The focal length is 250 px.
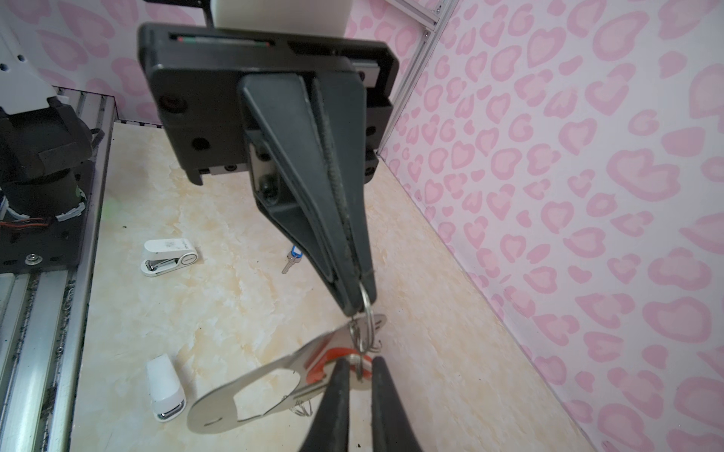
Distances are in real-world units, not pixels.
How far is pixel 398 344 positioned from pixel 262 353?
22.6cm

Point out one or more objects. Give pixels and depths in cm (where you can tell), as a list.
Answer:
- keyring (219,407)
- orange-tagged key (332,358)
- blue-tagged key (293,257)
- table (234,313): 36.7 cm
- wire ring (366,300)

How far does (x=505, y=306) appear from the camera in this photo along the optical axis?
627 mm

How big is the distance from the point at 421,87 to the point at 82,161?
0.806 meters

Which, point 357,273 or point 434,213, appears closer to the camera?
point 357,273

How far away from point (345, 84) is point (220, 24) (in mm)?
57

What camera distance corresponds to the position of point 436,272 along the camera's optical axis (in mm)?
621

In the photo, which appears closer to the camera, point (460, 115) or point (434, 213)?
point (460, 115)

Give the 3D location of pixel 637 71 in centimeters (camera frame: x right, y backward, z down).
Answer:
(48.6, -44.4, -25.6)

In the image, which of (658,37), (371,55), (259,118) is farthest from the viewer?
(658,37)

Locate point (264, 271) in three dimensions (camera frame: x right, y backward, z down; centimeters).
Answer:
(-16.2, -43.1, 7.0)

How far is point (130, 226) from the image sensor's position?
1.266 ft

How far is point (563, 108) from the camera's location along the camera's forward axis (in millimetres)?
527

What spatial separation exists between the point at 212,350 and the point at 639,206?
28.20 inches

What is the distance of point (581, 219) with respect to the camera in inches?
20.00

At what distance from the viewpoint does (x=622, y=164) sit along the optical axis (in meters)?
0.461

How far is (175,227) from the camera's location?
0.414m

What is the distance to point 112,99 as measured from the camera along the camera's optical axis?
1.785ft
